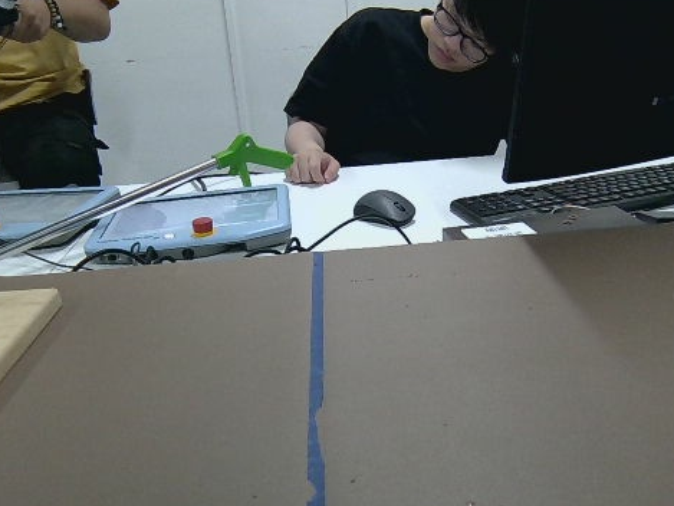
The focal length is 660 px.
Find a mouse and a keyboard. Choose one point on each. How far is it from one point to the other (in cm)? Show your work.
Mouse: pixel (381, 203), depth ≈ 102.6 cm
Keyboard: pixel (658, 186), depth ≈ 104.2 cm
Difference in the image plane ≈ 43.7 cm
Depth difference = 104.2 - 102.6 = 1.6 cm
Straight-line distance = √(difference in the image plane² + depth difference²) = √(43.7² + 1.6²) = 43.7 cm
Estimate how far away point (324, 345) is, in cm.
51.0
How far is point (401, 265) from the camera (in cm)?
63.2
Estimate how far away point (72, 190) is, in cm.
118.7
